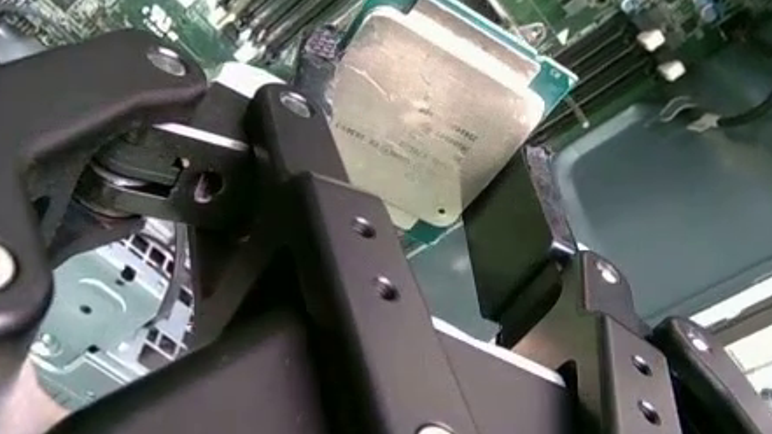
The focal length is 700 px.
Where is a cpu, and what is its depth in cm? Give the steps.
Location: (429, 109)
Edge pixels: (341, 52), (505, 163)
Span in the image = √((505 − 341)² + (163 − 52)²) = 198 px
True span ≈ 4.3 cm
Distance = focal length × true span ÷ span in the image = 700 × 4.3 ÷ 198 = 15.2 cm
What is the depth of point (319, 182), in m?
0.092
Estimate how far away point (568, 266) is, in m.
0.128
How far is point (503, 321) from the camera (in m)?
0.135
